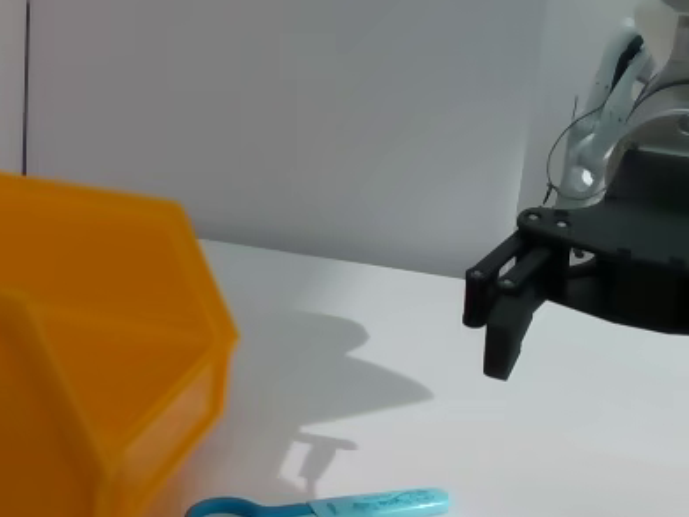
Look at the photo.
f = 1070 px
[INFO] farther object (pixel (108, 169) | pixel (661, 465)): pixel (108, 169)
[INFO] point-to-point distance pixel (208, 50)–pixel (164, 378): 15.8 in
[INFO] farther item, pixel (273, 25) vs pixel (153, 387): pixel (273, 25)
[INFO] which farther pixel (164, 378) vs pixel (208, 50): pixel (208, 50)
